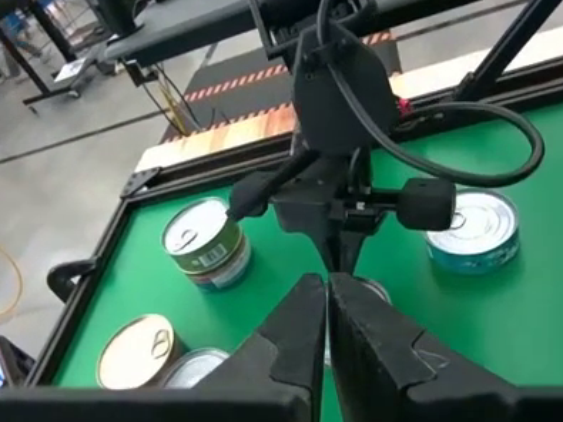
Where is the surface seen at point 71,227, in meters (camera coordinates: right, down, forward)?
(-1.160, 0.091, 2.552)

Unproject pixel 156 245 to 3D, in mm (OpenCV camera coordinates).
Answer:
(-173, 48, 639)

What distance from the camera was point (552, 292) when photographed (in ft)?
1.24

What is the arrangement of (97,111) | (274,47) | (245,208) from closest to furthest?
(274,47) < (245,208) < (97,111)

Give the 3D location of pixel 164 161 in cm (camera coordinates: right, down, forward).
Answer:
(-20.3, -8.5, 80.1)

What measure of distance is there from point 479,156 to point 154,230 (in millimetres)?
442

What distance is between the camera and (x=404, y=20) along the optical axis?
82.1 centimetres

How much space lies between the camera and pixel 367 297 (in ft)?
0.29

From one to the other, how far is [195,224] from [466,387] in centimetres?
46.8

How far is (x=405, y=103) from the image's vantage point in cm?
60.2

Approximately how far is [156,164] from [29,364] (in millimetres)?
997

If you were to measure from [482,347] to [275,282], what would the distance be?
0.22 metres

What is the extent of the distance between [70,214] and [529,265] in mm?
2671

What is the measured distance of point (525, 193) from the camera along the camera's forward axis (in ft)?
1.51

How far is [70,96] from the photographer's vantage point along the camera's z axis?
14.070ft

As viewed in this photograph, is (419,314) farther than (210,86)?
No

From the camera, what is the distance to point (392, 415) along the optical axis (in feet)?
0.20

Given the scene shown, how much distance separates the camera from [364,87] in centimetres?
26.4

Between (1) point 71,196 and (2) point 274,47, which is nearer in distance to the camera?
(2) point 274,47

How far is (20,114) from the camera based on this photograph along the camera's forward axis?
4.45 m

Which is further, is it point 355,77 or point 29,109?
point 29,109

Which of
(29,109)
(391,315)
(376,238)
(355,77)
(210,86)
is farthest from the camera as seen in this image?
(29,109)

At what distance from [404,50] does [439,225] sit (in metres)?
2.55
